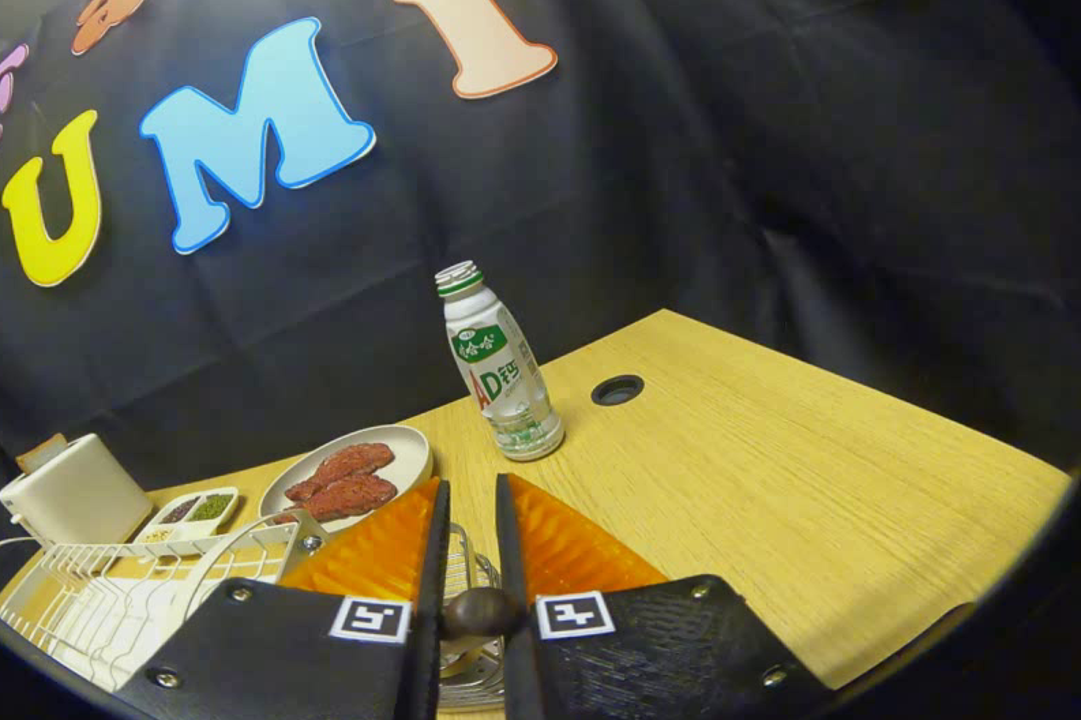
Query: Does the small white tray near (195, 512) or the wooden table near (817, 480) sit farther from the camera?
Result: small white tray
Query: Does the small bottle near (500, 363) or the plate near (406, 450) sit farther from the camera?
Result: plate
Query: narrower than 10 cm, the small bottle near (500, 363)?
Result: yep
